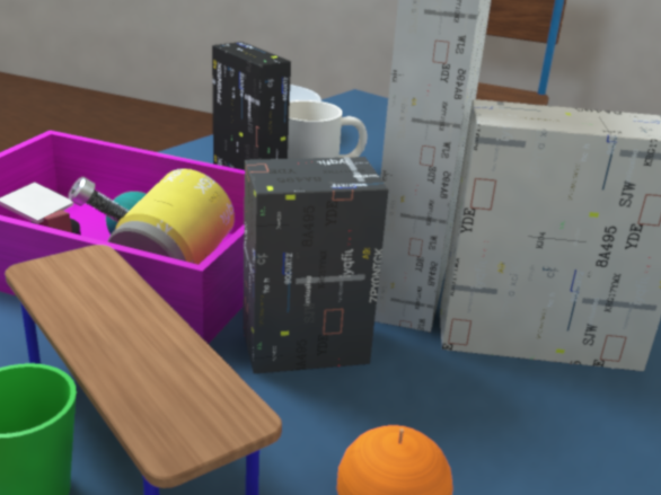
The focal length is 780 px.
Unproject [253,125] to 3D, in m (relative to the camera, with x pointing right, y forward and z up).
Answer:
(-0.083, 0.836, 0.131)

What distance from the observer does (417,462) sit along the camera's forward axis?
1.489 ft

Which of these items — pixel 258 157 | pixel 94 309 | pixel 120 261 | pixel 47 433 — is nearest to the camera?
pixel 47 433

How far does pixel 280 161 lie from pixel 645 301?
312 mm

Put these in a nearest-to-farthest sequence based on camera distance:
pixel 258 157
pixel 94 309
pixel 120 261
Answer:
pixel 94 309, pixel 120 261, pixel 258 157

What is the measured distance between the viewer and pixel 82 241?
64.2 cm

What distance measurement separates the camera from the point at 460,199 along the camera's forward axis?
2.087 ft

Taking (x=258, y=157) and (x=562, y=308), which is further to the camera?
(x=258, y=157)

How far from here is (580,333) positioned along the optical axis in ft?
2.116

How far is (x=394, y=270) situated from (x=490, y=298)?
85 millimetres

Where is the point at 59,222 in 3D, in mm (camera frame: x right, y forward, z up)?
(-259, 743, 24)

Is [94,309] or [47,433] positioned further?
[94,309]

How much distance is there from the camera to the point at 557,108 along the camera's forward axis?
2.024 feet

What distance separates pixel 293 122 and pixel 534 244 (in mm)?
393

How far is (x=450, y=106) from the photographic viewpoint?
59.5 centimetres

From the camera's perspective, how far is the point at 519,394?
24.37 inches

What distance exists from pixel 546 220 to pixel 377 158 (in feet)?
1.562

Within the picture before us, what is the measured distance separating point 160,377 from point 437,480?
0.178m

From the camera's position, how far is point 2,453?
1.436 ft

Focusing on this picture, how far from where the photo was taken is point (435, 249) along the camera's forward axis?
65.1 centimetres

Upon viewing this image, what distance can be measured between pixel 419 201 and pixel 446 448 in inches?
7.78

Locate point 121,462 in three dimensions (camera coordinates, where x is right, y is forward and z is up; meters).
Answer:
(-0.141, 0.524, -0.146)
